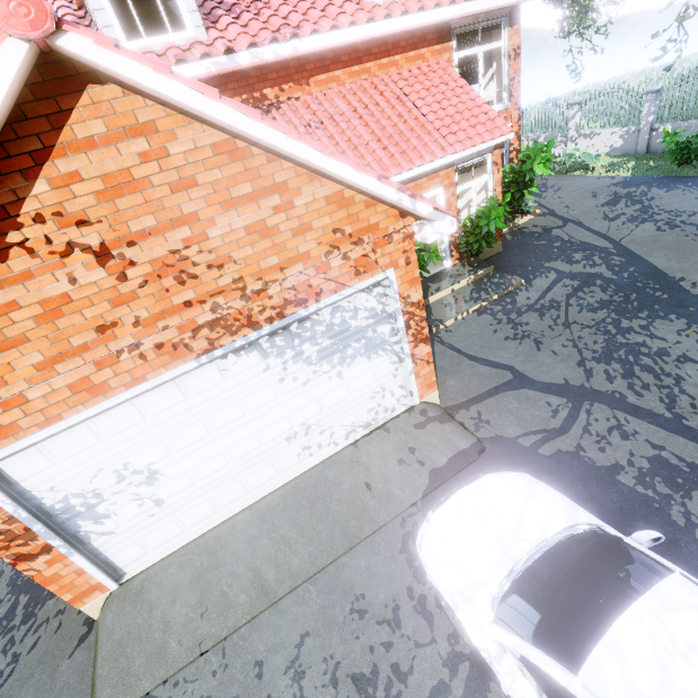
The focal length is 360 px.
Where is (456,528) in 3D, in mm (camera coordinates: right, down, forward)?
(1162, 1939, 3924)

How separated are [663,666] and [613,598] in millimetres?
952

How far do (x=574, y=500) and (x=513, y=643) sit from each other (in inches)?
96.7

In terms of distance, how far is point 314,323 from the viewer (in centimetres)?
488

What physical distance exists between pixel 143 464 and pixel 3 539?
58.3 inches

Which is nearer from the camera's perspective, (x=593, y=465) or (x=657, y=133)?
(x=593, y=465)

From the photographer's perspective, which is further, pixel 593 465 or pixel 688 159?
pixel 688 159

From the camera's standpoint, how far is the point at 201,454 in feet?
16.0

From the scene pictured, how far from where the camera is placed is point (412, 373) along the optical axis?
5.94 meters

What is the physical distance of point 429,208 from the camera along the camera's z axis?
178 inches

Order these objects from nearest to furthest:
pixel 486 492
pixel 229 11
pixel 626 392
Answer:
pixel 486 492, pixel 626 392, pixel 229 11

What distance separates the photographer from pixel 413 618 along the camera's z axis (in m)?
4.09

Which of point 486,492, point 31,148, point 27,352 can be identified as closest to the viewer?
point 31,148

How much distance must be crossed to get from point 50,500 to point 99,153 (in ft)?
12.5

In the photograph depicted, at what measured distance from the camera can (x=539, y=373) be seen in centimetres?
664

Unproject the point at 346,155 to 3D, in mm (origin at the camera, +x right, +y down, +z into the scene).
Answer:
(-49, -4548, 8388)

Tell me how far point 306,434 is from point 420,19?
10416 mm

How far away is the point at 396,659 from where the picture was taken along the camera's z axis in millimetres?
3840

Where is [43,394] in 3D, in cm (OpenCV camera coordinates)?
(-305, 45, 364)

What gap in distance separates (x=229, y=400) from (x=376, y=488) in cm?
249

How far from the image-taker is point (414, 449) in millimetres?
5719

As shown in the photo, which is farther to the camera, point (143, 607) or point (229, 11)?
point (229, 11)

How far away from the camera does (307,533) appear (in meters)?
5.07
